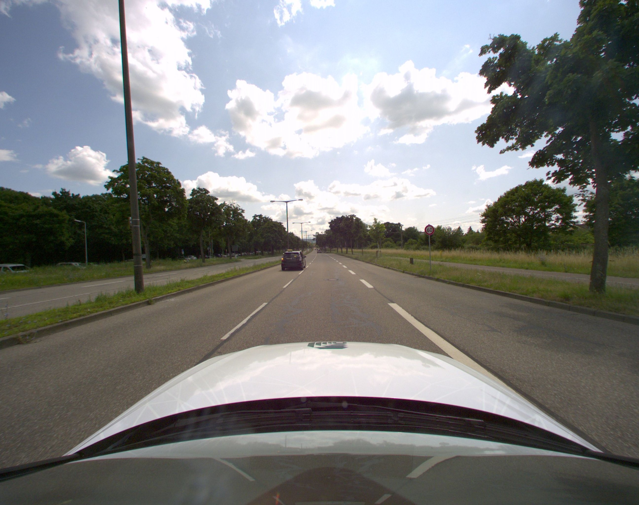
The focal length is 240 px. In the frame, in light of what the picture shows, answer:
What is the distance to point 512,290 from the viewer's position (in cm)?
827

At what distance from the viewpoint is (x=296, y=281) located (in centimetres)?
1233

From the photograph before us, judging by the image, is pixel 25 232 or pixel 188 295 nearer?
pixel 188 295

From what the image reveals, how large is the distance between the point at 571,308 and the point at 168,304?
36.8ft

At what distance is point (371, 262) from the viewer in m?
27.5

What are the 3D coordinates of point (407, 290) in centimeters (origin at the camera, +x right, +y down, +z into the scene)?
(321, 151, 918)

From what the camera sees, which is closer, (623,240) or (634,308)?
(634,308)

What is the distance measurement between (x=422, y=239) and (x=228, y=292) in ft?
161

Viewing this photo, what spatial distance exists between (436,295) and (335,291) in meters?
3.60

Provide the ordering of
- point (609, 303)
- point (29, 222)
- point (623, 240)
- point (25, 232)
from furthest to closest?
point (25, 232), point (29, 222), point (623, 240), point (609, 303)

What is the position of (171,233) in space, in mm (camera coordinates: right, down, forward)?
(-39950, -4409, 62493)

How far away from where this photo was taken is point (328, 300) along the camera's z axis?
7422mm

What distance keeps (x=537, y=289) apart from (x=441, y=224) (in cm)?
4781

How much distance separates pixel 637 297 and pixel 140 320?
40.0ft

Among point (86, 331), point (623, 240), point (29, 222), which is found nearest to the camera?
point (86, 331)

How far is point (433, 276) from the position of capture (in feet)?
42.4

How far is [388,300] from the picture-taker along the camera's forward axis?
7369 mm

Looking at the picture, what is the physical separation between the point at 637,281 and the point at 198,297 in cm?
1599

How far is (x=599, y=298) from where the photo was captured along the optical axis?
6145 millimetres

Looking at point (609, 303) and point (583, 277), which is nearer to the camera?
point (609, 303)

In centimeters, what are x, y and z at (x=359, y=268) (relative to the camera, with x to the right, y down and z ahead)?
(310, 148, 2086)

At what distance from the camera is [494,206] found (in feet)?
119

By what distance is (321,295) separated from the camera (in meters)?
8.39
